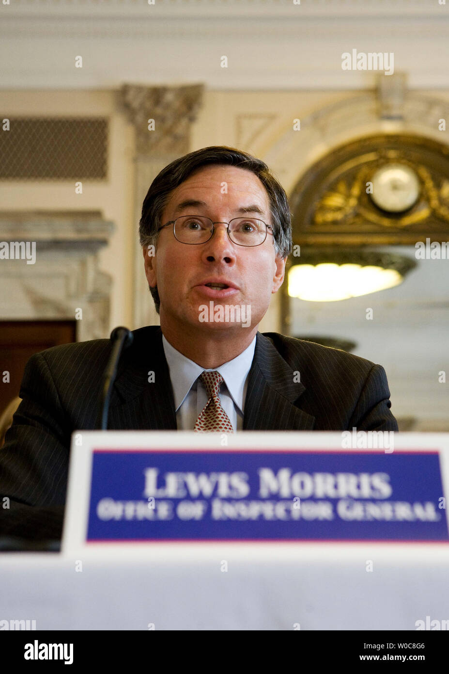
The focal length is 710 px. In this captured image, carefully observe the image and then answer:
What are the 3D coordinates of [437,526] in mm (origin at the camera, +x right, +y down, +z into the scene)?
(227, 201, 753)

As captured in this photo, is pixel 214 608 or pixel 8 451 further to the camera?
pixel 8 451

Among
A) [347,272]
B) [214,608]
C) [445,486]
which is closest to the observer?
[214,608]

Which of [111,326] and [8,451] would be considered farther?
[111,326]

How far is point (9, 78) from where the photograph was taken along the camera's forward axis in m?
5.73

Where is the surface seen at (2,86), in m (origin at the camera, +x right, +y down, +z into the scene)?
(-1.80, -2.03, 5.74)

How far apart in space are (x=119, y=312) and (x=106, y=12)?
233 centimetres

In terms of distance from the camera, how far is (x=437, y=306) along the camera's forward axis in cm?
542

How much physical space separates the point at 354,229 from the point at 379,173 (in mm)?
509

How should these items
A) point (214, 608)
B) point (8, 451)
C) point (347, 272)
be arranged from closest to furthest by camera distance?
point (214, 608) → point (8, 451) → point (347, 272)

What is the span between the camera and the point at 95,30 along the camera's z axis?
5.61 m

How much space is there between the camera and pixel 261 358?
171 cm

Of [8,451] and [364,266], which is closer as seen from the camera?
[8,451]

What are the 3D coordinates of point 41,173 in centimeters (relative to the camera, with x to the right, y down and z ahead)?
(-147, -131, 568)

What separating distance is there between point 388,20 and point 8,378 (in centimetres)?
410

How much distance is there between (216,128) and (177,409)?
451 centimetres

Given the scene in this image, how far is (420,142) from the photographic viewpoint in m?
5.67

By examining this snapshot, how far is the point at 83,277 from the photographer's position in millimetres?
5594

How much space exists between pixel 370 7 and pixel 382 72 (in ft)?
1.62

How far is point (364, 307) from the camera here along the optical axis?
543 centimetres

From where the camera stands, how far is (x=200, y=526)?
743mm

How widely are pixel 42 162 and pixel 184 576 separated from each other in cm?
546

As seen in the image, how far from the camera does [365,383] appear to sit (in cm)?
164
